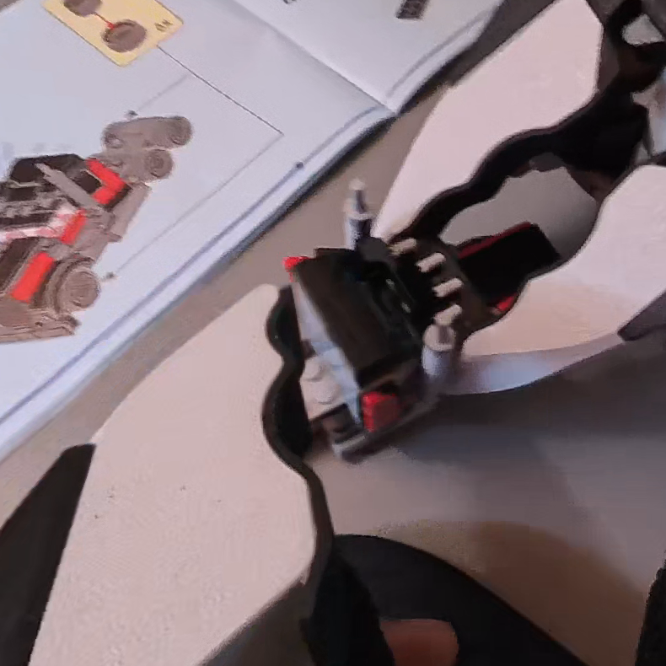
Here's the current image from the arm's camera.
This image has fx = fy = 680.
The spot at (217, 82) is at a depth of 269 millimeters.
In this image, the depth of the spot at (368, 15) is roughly 280 millimeters.
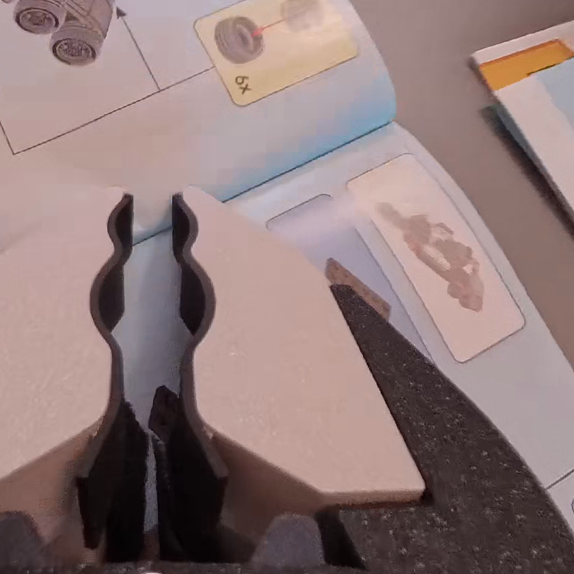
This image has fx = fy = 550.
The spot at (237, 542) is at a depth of 131 millimeters.
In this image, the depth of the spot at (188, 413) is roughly 74 millimeters.
